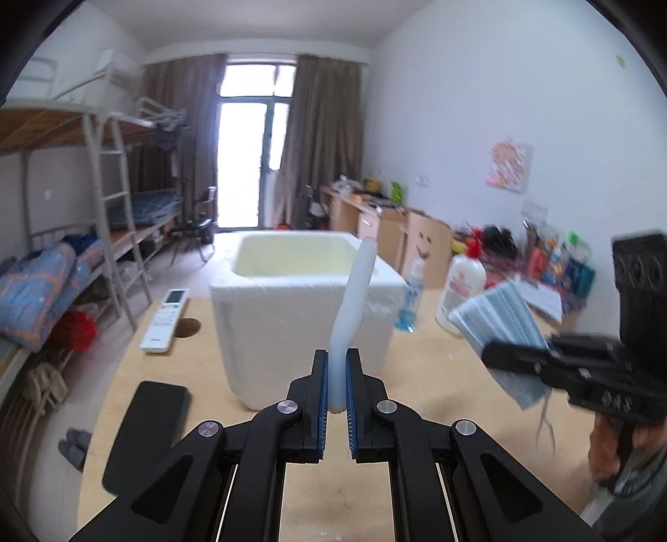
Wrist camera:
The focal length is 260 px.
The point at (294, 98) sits 2.68 metres from the camera.
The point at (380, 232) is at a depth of 1.69 metres.
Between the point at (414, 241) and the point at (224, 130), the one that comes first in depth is the point at (414, 241).
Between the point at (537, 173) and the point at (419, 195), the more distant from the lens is the point at (419, 195).
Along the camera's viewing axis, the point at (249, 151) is 3.04 metres out.
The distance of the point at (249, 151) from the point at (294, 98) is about 0.98 metres.
